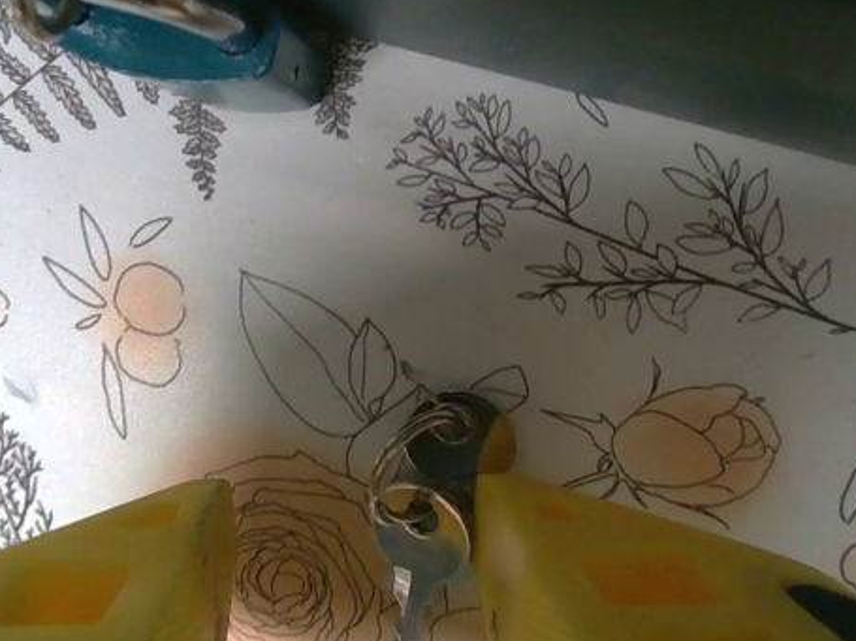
**Question:** Please find the distance between the key located at [426, 551] and the gripper's fingertips. In centimeters, please. Leave out the unit.
**Answer:** 1.1

